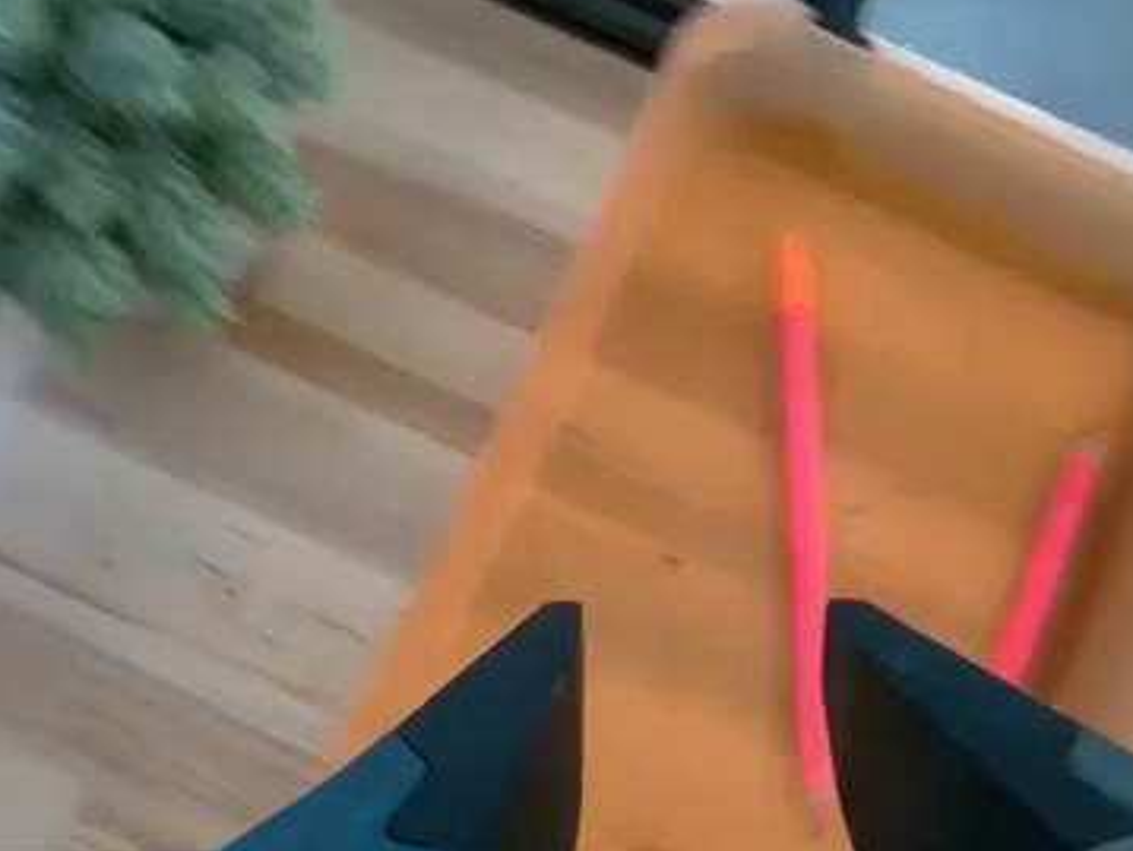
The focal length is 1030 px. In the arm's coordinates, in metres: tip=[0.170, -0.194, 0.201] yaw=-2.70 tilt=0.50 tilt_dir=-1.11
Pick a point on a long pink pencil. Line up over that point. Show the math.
Long pink pencil: at (795, 264)
Going straight down, the gripper lands at: (662, 624)
Error right in the picture ≈ 0.043 m
Error up in the picture ≈ 0.114 m
Picture right, in the arm's axes = (cos(yaw), sin(yaw)) = (cos(-2.70), sin(-2.70)) = (-0.904, -0.427)
Picture up, in the arm's axes = (-sin(yaw), cos(yaw)) = (0.427, -0.904)
Move = error right * picture right + error up * picture up = 0.043 * (-0.904, -0.427) + 0.114 * (0.427, -0.904) = (0.010, -0.121) m
Goal = tip + move = (0.170, -0.194) + (0.010, -0.121) = (0.180, -0.315) m
Distance to move = sqrt(0.010^2 + (-0.121)^2) = 0.121 m
Lined up before moving (within 0.02 m)? 0.121 >= 0.02, so no
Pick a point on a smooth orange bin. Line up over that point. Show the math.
Smooth orange bin: at (1055, 308)
Going straight down, the gripper lands at: (662, 624)
Error right in the picture ≈ 0.129 m
Error up in the picture ≈ 0.103 m
Picture right, in the arm's axes = (cos(yaw), sin(yaw)) = (cos(-2.70), sin(-2.70)) = (-0.904, -0.427)
Picture up, in the arm's axes = (-sin(yaw), cos(yaw)) = (0.427, -0.904)
Move = error right * picture right + error up * picture up = 0.129 * (-0.904, -0.427) + 0.103 * (0.427, -0.904) = (-0.073, -0.148) m
Goal = tip + move = (0.170, -0.194) + (-0.073, -0.148) = (0.097, -0.342) m
Distance to move = sqrt((-0.073)^2 + (-0.148)^2) = 0.165 m
Lined up before moving (within 0.02 m)? 0.165 >= 0.02, so no
